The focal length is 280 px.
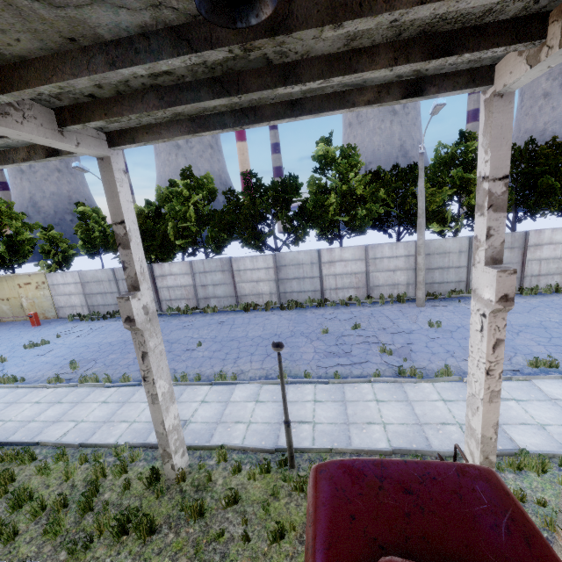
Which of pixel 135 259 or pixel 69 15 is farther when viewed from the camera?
pixel 135 259

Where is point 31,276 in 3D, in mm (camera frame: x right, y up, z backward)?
(-19629, 379, -22078)

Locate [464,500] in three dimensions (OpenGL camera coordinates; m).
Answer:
(1.49, -1.78, -2.28)

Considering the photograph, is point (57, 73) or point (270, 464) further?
point (270, 464)

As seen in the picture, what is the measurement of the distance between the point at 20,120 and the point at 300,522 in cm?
837

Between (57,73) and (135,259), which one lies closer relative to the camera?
(57,73)

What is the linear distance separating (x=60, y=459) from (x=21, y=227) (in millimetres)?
29375

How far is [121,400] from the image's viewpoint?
418 inches

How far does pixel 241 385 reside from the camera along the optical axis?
10688 millimetres

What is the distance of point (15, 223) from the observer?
26578 mm

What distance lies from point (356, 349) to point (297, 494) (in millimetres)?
7135

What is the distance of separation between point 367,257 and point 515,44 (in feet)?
49.6

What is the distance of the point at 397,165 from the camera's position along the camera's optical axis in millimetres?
23781

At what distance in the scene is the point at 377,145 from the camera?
75375 mm

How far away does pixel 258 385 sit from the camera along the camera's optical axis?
10.6 metres

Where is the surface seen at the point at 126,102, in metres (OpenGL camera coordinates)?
(-2.28, 2.63, -4.14)

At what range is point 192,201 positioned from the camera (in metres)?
21.8

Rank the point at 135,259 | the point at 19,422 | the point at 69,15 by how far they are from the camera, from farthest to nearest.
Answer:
the point at 19,422 → the point at 135,259 → the point at 69,15

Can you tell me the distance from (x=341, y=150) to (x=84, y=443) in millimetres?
20991

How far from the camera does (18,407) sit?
35.8ft

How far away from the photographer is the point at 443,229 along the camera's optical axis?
19.5 metres

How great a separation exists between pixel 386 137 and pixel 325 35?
84.7 m

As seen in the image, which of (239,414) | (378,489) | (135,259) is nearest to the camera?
(378,489)
